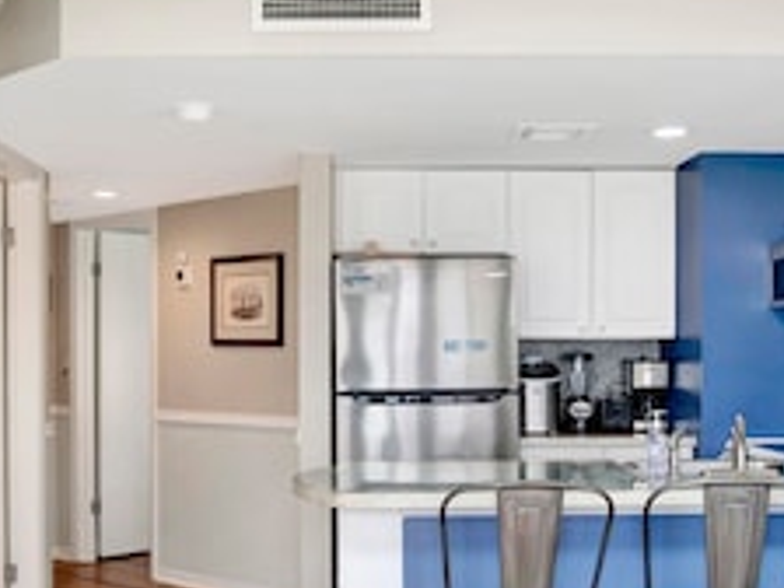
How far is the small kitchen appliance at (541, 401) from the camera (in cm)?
508.6
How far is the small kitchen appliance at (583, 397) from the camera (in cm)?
535.5
